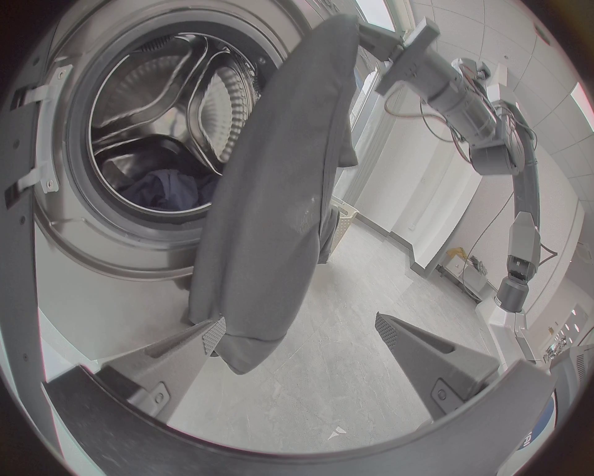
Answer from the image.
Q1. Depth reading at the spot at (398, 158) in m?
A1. 1.88

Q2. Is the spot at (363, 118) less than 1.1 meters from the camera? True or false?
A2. false

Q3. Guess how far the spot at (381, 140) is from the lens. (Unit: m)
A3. 1.77

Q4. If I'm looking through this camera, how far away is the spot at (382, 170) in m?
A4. 2.06

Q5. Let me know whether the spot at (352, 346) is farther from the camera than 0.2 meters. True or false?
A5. true

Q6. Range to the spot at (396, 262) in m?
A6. 1.48

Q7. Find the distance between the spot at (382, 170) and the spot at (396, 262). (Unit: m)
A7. 1.38

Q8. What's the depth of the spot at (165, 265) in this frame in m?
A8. 0.22

